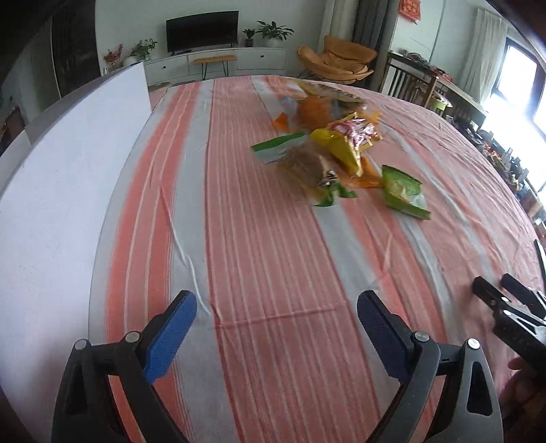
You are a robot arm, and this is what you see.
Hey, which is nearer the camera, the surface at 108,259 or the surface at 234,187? The surface at 108,259
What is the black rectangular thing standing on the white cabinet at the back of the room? It looks like a flat-screen television or monitor.
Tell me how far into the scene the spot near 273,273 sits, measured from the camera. 5.3 in
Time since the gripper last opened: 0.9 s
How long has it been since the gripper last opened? It has been 0.9 s since the gripper last opened.
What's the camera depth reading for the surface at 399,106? 16.5 in
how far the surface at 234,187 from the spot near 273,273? 3.3 in
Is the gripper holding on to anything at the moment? No, nothing
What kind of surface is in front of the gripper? It is a table covered with a striped cloth in pinkish-red and pale grey.
